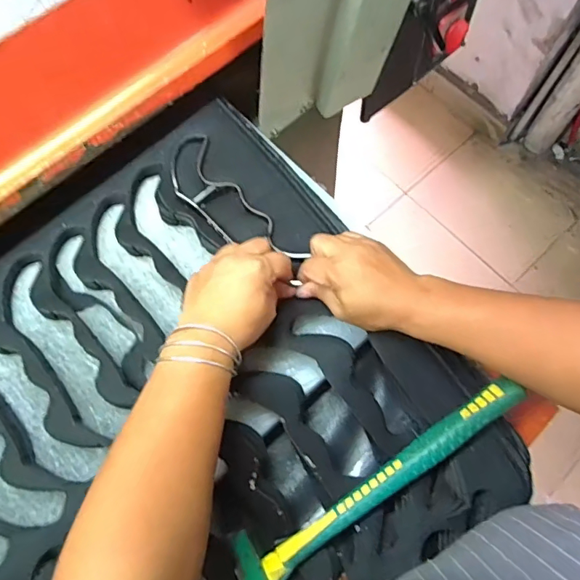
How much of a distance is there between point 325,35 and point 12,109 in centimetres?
35.3

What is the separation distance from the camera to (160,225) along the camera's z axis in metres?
0.544

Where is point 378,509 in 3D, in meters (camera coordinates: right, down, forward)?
(0.080, 0.199, 0.422)

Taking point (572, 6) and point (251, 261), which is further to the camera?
point (572, 6)

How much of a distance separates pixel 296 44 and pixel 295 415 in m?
0.399

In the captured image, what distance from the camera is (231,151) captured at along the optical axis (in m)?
0.536

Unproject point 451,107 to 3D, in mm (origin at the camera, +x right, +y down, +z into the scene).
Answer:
(608, -685, 1777)

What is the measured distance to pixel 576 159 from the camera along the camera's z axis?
178.1 cm

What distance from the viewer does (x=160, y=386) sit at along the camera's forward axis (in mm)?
353

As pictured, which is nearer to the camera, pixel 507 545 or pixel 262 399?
pixel 507 545

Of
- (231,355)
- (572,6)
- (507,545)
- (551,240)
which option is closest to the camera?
(507,545)

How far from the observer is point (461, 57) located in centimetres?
166.2

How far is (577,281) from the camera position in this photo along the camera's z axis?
1588mm

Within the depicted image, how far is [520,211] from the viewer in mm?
1718

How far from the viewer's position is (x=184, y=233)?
0.541m

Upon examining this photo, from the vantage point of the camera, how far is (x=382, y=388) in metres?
0.496

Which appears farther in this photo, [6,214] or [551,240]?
[551,240]

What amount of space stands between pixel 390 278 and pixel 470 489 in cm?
20.0

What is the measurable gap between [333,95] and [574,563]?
1.903 ft

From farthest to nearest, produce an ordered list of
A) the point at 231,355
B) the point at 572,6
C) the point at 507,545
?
the point at 572,6
the point at 231,355
the point at 507,545

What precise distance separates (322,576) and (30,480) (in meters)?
0.272

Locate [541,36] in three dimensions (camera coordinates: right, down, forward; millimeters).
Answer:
(755, -758, 1406)

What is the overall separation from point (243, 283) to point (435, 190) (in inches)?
57.48
